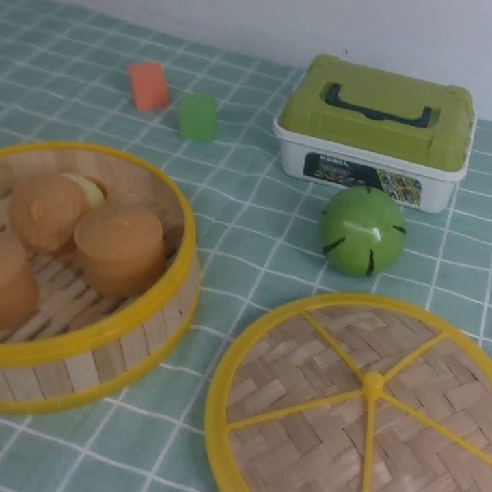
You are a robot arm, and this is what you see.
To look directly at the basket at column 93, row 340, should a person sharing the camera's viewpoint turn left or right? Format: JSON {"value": "left"}
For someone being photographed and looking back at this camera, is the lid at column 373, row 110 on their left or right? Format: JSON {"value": "left"}
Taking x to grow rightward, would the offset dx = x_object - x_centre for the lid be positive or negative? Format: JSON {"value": "positive"}
